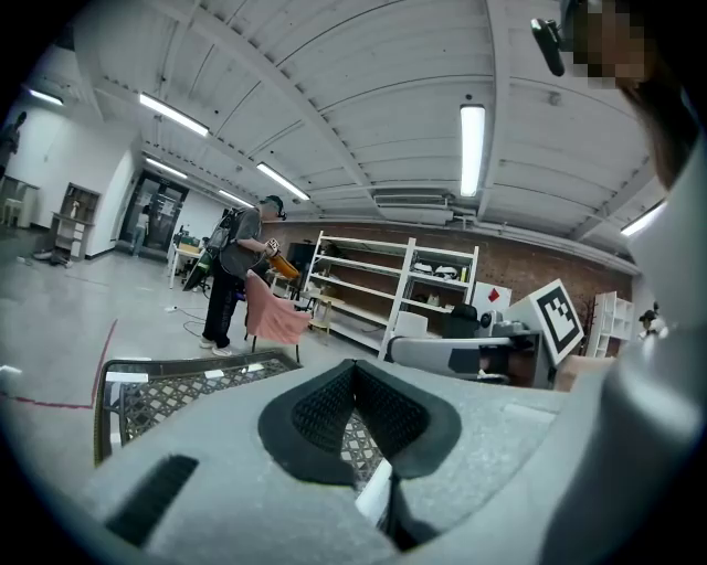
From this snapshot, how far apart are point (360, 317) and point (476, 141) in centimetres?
346.9

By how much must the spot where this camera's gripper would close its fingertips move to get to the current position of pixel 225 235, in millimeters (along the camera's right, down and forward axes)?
(-1128, -431, 1117)

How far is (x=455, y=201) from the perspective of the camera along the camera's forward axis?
8.463 ft

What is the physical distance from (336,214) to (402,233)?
2127 mm

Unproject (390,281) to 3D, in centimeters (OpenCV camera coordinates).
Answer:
(74.8, 6.6, 338.9)

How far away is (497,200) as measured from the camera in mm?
2095

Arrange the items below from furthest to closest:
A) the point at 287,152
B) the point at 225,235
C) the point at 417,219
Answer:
the point at 417,219 → the point at 287,152 → the point at 225,235

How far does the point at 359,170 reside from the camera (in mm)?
2518

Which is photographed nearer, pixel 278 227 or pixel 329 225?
pixel 329 225

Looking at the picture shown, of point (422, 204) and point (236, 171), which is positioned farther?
point (236, 171)

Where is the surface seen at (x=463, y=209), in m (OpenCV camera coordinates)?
(1.923, -1.230, 2.513)

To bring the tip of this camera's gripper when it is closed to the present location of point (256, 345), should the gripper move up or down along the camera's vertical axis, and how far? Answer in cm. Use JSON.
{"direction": "down", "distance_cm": 78.5}

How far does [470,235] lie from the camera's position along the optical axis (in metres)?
2.813

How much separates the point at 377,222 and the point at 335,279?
5.440 feet

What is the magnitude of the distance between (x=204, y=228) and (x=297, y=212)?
322.6 cm

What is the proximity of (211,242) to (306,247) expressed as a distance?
310.5cm

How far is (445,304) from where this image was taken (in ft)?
9.081

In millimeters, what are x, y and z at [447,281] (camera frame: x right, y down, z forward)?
(1381, 47, 2274)

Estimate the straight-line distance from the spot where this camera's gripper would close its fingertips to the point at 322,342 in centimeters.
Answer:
280.0

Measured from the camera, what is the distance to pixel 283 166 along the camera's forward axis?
2.867 meters

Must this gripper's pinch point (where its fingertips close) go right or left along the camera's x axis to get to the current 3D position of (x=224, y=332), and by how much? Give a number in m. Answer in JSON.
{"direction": "left", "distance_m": 1.298}

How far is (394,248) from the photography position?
3002 millimetres

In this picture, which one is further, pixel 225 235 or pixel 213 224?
pixel 213 224

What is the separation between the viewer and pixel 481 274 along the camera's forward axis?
2.608 metres

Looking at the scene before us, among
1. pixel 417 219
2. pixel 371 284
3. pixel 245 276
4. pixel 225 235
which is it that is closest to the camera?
pixel 225 235

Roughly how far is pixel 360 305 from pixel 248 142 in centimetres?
391.6

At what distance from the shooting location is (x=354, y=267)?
3821 mm
